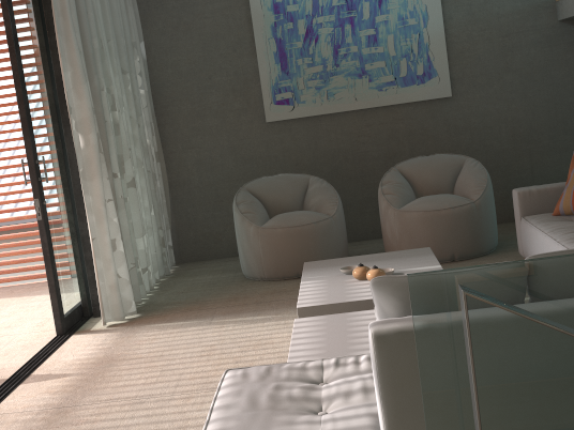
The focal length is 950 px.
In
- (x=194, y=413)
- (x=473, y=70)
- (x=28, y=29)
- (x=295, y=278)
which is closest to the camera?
(x=194, y=413)

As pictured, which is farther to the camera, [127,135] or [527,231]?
[127,135]

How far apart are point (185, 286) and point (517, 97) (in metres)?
3.49

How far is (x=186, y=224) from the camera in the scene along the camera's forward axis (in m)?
9.04

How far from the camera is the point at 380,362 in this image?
9.12 ft

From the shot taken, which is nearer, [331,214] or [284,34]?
[331,214]

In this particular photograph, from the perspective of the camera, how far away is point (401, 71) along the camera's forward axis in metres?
8.72

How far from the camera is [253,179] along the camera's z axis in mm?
8957

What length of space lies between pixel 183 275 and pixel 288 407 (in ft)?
17.2

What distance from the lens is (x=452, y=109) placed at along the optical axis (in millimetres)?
8778

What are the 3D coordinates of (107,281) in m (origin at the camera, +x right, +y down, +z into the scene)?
(-1.29, 0.48, 6.76)

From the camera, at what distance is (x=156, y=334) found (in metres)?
6.31

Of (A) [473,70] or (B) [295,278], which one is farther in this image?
(A) [473,70]

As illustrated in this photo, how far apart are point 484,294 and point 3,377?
434 cm

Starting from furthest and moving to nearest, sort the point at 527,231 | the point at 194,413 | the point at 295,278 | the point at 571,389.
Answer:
the point at 295,278, the point at 527,231, the point at 194,413, the point at 571,389

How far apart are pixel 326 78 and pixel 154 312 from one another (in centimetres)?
298

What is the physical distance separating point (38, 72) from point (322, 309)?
2.98 m

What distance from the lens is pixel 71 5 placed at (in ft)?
21.8

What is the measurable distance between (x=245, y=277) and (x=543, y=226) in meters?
2.72

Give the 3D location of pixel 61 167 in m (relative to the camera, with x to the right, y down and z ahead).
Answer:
(-1.68, -0.36, 6.99)

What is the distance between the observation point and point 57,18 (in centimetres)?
649

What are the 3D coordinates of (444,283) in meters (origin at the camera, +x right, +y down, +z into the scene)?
(0.38, 0.17, 2.33)

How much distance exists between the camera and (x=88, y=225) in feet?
21.8
